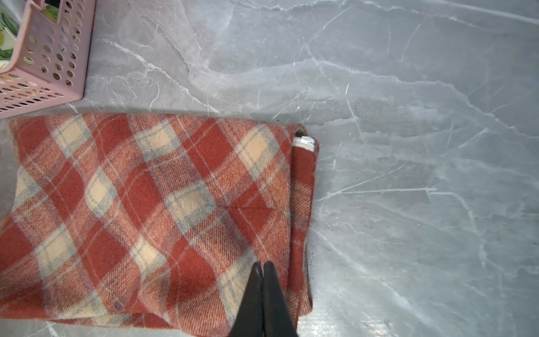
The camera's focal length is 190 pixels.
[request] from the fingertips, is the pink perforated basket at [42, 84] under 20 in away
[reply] yes
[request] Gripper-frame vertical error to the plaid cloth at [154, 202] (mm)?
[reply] down: 39 mm
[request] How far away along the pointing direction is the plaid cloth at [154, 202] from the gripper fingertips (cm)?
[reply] around 10.2 cm
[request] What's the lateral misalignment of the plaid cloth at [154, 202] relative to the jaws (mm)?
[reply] left: 114 mm
